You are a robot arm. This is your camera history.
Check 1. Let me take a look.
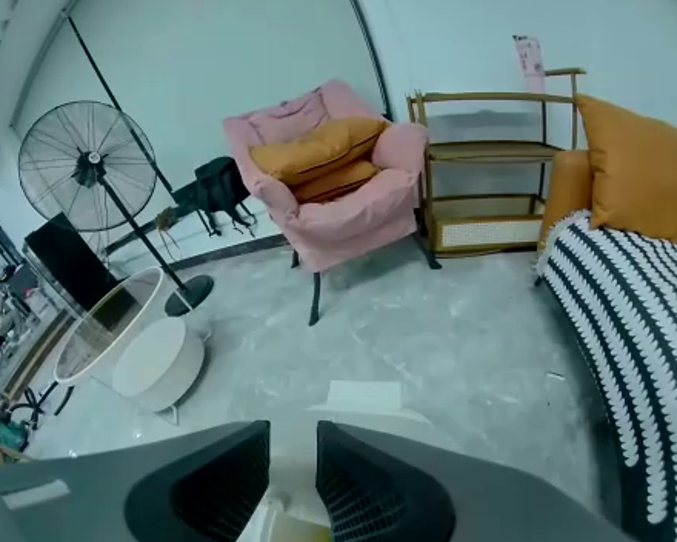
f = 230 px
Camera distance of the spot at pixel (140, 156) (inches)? 38.2
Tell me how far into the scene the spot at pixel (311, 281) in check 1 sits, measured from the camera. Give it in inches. 48.1
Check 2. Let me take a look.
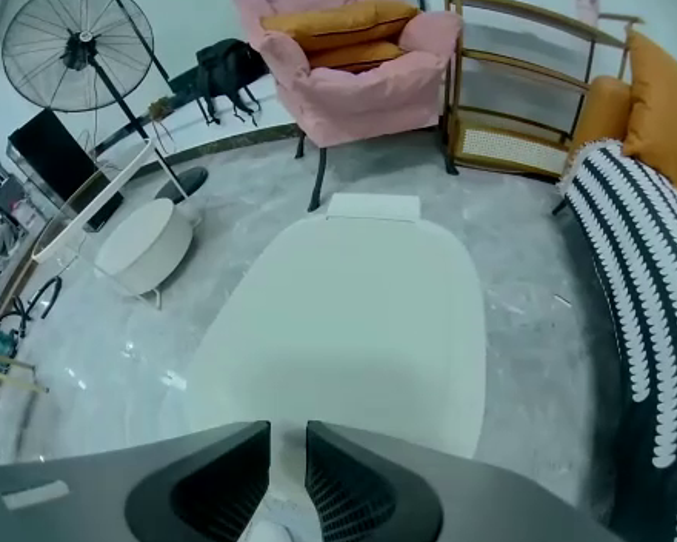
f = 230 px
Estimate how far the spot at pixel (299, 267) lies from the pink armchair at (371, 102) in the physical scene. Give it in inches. 27.8
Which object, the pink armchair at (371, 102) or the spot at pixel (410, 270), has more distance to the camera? pink armchair at (371, 102)
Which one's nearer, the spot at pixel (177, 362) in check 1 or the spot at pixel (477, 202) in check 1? spot at pixel (177, 362) in check 1
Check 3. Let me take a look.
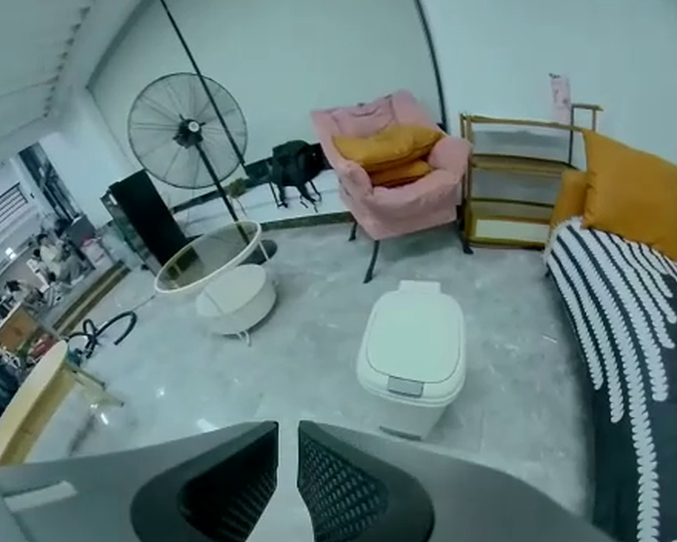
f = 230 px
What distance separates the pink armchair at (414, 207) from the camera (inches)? 42.6
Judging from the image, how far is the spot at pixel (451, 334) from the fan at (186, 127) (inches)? 69.4
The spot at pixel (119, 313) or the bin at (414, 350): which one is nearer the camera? bin at (414, 350)
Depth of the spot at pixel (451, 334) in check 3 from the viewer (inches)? 18.5
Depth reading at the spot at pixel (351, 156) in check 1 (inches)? 34.0
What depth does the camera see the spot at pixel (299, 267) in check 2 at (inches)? 7.7
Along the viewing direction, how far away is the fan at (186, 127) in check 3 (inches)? 47.6
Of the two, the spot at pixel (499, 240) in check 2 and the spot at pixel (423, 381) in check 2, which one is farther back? spot at pixel (499, 240) in check 2
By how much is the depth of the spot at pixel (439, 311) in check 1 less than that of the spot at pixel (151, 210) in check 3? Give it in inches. 33.1
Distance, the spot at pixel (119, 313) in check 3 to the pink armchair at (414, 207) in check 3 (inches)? 110.2
